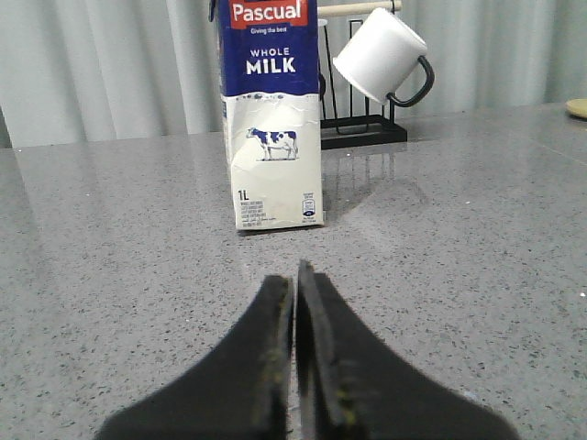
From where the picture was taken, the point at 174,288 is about 302 millimeters away.
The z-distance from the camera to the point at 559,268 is 291 millimeters.
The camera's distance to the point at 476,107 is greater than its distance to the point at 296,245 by 434 millimeters.
